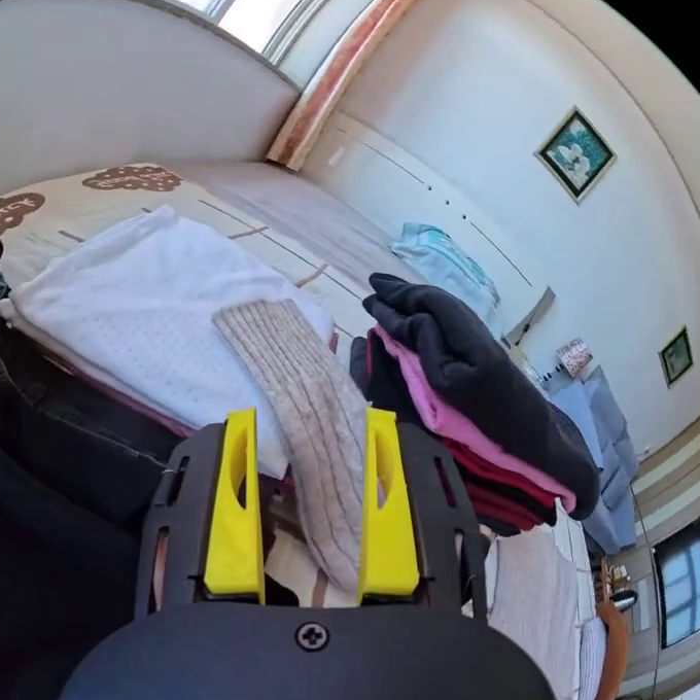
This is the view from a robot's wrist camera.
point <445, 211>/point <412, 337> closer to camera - point <412, 337>
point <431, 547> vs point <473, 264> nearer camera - point <431, 547>
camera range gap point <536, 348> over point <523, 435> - 2.2 m
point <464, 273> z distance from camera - 1.8 m
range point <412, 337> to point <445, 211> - 2.1 m
